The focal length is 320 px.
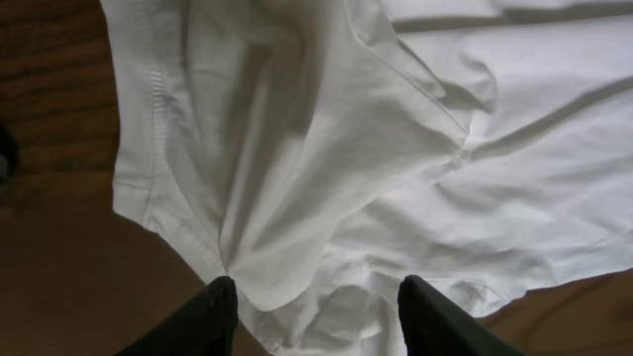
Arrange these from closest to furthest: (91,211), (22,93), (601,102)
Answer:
1. (22,93)
2. (91,211)
3. (601,102)

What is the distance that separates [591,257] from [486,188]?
0.12m

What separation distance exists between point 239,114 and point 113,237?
0.10m

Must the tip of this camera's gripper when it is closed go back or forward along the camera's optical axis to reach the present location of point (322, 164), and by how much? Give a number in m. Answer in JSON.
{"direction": "forward", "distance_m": 0.068}

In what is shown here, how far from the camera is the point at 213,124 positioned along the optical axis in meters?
0.17

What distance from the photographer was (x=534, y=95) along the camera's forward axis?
0.19m

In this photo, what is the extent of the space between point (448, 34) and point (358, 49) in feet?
0.19

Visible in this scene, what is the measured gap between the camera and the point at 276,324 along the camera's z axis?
21.8 cm

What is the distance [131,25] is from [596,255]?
1.122 feet

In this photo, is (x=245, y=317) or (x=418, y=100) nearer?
(x=418, y=100)

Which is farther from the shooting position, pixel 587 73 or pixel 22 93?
pixel 587 73

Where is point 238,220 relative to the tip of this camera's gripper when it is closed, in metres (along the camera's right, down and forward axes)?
(-0.040, -0.013, 0.067)

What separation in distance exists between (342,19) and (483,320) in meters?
0.24

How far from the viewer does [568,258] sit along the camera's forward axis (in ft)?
0.78

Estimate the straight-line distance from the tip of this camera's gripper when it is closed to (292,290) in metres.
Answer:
0.09

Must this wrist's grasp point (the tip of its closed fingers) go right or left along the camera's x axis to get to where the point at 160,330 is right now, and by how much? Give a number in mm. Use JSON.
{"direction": "left", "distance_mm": 30}

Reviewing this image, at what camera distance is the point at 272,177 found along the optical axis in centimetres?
15.6

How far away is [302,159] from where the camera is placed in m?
0.16

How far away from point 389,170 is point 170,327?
131 millimetres

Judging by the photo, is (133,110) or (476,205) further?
(476,205)

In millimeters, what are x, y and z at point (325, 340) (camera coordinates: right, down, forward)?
(4, 117, 230)

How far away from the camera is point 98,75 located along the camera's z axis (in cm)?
15.7

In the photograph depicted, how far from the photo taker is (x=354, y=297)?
221mm

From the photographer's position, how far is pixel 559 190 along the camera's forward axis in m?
0.22

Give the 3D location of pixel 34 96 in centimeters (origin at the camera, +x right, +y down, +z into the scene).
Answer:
(-14.0, -4.0, 15.6)

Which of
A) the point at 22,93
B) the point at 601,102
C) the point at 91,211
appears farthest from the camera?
the point at 601,102

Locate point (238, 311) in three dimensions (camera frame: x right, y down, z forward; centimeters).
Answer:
(-5.4, 8.8, 21.1)
